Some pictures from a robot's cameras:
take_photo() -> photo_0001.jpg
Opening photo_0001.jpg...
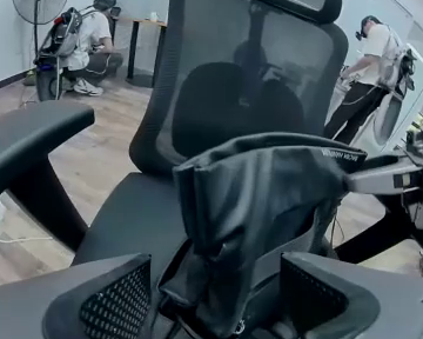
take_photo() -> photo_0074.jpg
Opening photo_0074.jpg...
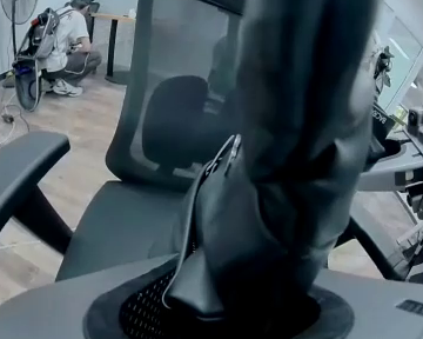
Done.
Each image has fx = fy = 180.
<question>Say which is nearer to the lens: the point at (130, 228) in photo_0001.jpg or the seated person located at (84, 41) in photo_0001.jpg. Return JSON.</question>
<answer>{"answer": "point at (130, 228) in photo_0001.jpg"}</answer>
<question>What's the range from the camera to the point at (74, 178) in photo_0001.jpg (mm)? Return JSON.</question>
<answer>{"answer_mm": 804}</answer>
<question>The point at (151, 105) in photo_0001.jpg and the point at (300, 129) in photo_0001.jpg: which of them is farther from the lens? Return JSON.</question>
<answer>{"answer": "point at (300, 129) in photo_0001.jpg"}</answer>
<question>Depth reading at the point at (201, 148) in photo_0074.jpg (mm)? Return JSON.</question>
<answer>{"answer_mm": 467}</answer>
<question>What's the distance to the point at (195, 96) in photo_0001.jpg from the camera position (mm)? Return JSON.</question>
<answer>{"answer_mm": 371}</answer>
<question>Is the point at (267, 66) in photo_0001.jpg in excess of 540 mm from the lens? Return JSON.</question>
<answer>{"answer": false}</answer>
